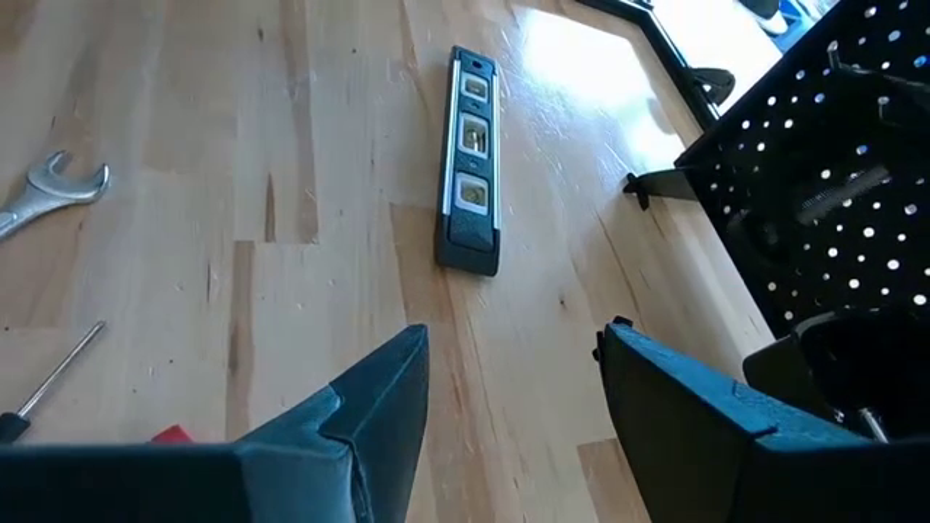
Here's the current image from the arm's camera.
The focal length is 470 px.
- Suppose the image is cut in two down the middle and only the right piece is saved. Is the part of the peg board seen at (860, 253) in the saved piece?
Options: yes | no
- yes
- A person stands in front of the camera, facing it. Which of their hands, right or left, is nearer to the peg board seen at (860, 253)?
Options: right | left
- left
